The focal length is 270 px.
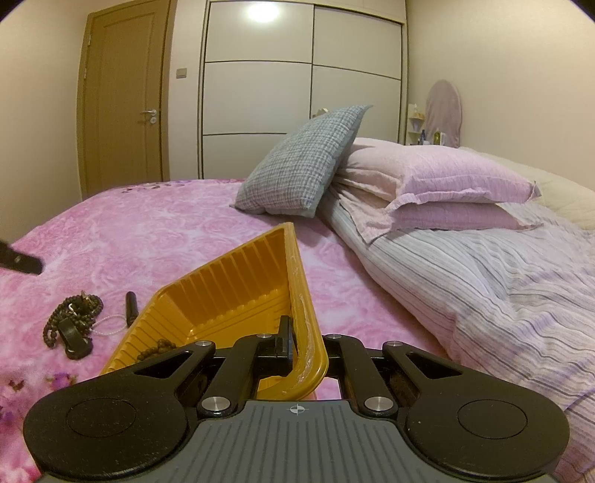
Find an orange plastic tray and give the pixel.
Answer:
(231, 282)

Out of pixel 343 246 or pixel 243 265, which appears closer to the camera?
pixel 243 265

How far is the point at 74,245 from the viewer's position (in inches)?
22.06

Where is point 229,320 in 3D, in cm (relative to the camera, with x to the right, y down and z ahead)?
(-7.8, 7.3, 30.6)

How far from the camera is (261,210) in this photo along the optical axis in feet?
2.622

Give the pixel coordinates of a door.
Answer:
[123, 100]

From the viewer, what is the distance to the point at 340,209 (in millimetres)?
648

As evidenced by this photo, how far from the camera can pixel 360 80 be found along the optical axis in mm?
2003

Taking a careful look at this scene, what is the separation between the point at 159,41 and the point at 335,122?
2021 millimetres

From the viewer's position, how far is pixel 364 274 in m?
0.505

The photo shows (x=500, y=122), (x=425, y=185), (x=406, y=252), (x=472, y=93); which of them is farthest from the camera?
(x=472, y=93)

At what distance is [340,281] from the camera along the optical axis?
48.0cm

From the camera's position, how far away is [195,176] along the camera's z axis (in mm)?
2081

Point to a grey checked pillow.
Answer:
[298, 167]

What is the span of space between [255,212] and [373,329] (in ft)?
1.844

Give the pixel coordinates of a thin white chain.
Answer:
(108, 327)

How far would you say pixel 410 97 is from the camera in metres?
2.042

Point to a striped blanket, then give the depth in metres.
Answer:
(483, 282), 0.281 metres

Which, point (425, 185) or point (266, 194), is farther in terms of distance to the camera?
point (266, 194)

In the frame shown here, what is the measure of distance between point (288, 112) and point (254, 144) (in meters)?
0.374

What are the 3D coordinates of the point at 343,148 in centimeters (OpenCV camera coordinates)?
(12.1, -28.8, 69.2)

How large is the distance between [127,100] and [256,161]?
4.096 ft

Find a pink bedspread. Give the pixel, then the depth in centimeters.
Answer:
(149, 230), 67.8 centimeters
